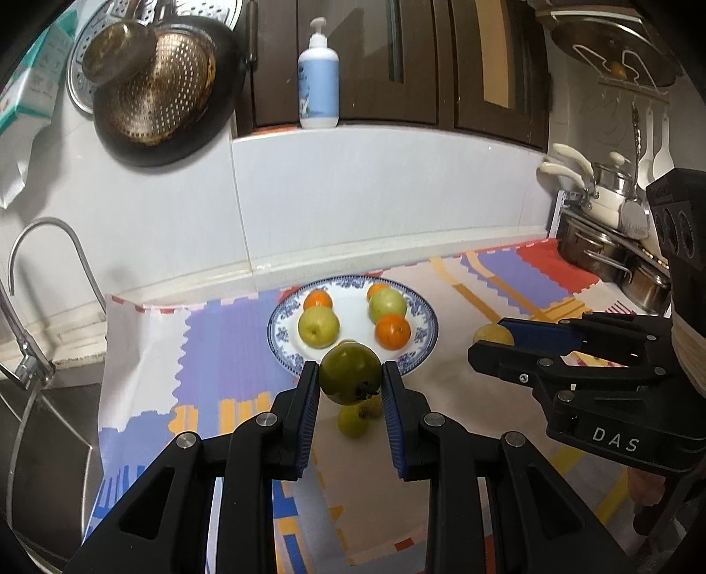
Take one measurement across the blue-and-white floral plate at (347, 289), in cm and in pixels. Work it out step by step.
Physical size ~ 22.0 cm
Opposite edges: (267, 325), (437, 324)
Size in pixels = sqrt((437 - 267)**2 + (325 - 324)**2) = 170 px
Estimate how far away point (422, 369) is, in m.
0.290
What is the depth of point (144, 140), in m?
0.217
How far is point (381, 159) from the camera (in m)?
0.374
